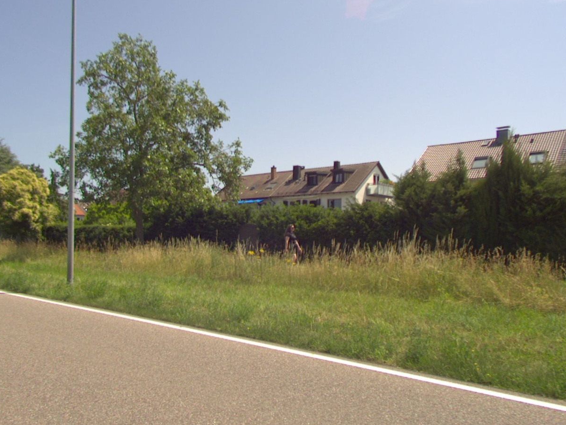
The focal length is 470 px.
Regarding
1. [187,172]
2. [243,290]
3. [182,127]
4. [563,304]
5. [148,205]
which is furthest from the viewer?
[187,172]

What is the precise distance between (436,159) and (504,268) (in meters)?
41.7

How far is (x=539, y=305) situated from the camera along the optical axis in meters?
7.89

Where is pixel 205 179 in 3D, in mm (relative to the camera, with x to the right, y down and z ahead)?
(-3846, -1581, 23033)

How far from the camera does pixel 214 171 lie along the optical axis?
24.7 metres

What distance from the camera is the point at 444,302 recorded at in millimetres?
8492

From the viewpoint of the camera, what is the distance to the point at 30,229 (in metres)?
31.1

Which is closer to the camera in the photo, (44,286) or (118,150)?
(44,286)

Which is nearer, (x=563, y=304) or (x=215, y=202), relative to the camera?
(x=563, y=304)

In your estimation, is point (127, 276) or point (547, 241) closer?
point (127, 276)

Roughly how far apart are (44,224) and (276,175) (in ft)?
122

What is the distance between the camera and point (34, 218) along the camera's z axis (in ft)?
100

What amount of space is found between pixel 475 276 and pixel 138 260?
32.1 feet

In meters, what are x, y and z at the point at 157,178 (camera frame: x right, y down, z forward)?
(-6.41, -1.70, 23.51)

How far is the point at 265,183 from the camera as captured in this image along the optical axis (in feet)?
209

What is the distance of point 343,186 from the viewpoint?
5375 centimetres

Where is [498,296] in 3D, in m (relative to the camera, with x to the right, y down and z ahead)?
(3.67, 1.39, 8.35)

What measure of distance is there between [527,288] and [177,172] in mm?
18356

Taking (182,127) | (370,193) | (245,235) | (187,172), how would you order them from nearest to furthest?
(245,235)
(182,127)
(187,172)
(370,193)

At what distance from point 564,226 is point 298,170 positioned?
153 ft

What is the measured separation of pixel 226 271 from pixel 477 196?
360 inches

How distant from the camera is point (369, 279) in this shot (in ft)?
33.5

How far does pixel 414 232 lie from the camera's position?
684 inches
